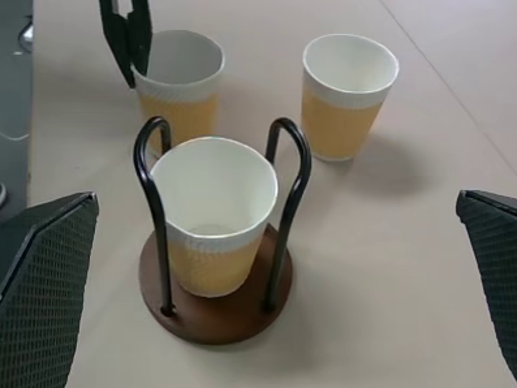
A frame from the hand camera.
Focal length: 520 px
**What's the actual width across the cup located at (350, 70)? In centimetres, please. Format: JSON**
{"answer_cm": 6.0}

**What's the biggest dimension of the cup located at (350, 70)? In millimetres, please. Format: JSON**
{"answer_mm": 101}

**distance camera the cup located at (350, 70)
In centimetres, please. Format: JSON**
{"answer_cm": 42.2}

